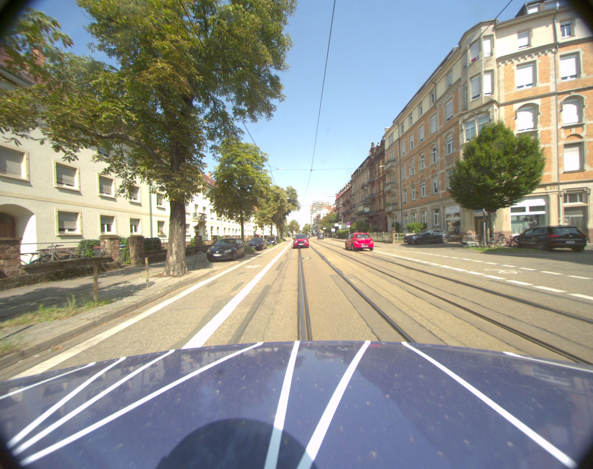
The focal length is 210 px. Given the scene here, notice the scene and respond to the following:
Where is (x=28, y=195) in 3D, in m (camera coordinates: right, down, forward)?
(-14.94, -2.28, 11.53)

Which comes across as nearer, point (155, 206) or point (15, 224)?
point (15, 224)

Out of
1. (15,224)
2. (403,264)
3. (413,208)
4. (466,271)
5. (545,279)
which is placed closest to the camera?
(545,279)

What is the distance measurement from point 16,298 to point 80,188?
12.0 meters

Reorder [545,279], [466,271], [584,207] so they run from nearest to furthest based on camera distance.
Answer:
[545,279], [466,271], [584,207]

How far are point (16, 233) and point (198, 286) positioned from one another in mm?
12933

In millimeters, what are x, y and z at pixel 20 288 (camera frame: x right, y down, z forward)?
(-8771, 1639, 6598)

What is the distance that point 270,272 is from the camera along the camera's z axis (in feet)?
30.5

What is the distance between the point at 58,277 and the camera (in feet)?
25.1

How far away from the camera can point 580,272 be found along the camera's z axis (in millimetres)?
7574

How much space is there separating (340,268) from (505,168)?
14.0 meters

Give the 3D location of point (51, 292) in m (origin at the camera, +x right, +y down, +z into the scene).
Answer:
(-7.81, 1.75, 6.59)

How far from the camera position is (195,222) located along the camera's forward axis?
29444 millimetres

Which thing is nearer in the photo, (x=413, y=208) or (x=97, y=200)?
(x=97, y=200)

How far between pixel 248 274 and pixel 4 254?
7.43 m

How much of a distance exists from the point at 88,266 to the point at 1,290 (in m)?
2.65

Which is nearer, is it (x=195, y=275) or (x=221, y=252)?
(x=195, y=275)

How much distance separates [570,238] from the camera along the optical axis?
1260cm

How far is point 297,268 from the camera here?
10165mm

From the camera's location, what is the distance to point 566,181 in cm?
1738

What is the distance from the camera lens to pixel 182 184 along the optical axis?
7.57m

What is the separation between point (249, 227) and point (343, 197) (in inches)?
1473

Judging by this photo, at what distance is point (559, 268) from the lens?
27.3 ft
